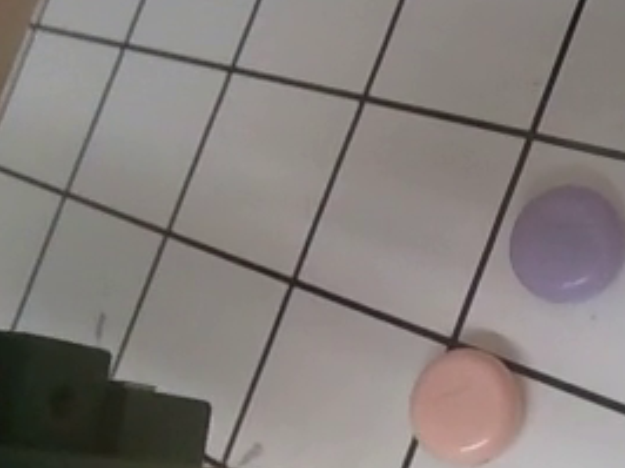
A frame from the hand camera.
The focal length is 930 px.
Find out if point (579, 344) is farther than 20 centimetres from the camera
Yes.
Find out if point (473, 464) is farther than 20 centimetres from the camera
Yes.
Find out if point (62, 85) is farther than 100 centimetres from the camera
No.
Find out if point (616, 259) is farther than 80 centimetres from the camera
No.
